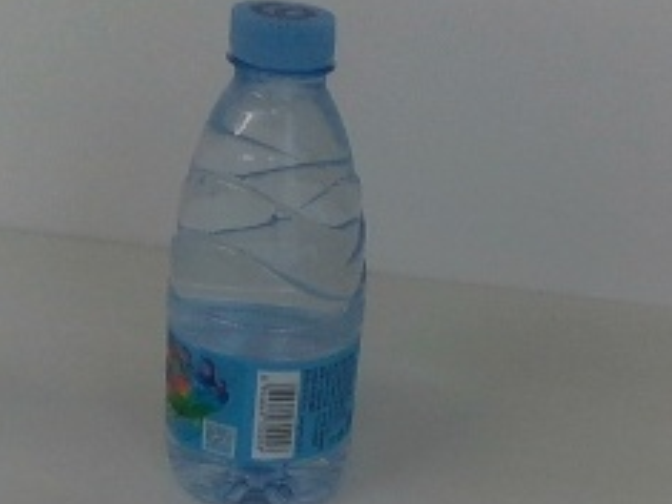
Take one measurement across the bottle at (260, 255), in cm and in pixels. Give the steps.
Real span ≈ 6.4 cm
Endpoints: (173, 253), (365, 259)
Apparent span = √((365 - 173)² + (259 - 253)²) = 192 px
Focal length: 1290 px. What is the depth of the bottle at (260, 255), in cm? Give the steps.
Distance = focal length × real span / apparent span = 1290 × 6.4 / 192 = 43.0 cm
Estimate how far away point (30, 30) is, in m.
0.594
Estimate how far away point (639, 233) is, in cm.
64.5
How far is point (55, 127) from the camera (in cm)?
61.6
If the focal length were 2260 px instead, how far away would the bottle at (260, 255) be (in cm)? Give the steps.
Distance = focal length × real span / apparent span = 2260 × 6.4 / 192 = 75.3 cm
